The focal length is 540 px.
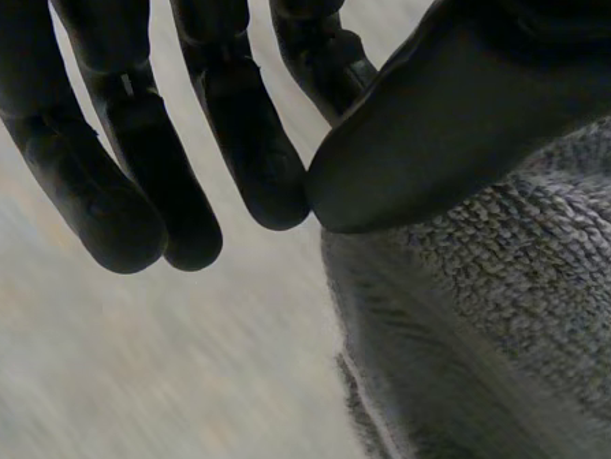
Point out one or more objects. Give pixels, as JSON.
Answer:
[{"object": "towel", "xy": [551, 350]}]

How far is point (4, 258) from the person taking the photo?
57.0 cm

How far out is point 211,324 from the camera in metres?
0.602

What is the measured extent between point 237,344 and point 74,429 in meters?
0.201

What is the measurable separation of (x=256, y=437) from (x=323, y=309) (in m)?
0.166

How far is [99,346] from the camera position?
57.7 cm

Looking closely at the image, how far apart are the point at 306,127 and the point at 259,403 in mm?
328

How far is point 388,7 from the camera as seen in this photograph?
2.282 feet

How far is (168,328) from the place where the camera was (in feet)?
1.947

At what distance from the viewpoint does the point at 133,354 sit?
0.582 m

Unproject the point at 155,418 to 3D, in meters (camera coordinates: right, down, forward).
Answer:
(-0.168, 0.212, 0.577)

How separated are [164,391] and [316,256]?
23.3cm

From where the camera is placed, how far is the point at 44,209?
58.4 centimetres

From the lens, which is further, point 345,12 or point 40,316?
point 345,12

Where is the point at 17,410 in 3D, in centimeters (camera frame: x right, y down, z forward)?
(-31.4, 19.7, 55.3)

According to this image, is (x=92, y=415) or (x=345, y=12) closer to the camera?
(x=92, y=415)

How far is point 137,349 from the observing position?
1.916ft
